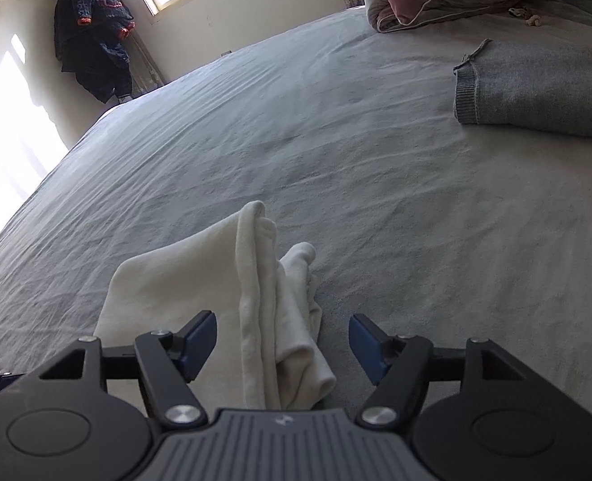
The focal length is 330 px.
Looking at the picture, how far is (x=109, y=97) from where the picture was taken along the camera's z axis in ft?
6.599

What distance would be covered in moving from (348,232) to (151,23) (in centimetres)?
273.2

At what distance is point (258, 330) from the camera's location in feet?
0.547

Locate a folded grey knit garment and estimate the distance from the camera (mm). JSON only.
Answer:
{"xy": [539, 93], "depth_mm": 227}

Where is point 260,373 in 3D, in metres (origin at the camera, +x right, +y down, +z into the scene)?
(-0.017, 0.065, 0.155)

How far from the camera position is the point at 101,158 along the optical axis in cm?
88.7

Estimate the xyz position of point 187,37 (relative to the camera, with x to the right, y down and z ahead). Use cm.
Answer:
(-82.4, -157.7, 214.4)

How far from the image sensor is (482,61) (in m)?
0.295

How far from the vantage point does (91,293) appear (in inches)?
13.95

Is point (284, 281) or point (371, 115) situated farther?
point (371, 115)

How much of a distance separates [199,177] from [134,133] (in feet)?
2.025

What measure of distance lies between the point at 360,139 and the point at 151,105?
1088mm

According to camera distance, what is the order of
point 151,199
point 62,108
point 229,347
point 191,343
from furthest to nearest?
point 62,108
point 151,199
point 229,347
point 191,343

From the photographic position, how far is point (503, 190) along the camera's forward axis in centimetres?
22.8

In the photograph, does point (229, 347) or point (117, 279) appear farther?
point (117, 279)

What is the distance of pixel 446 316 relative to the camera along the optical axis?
181mm

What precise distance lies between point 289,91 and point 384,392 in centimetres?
59.3

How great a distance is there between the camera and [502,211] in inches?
8.51
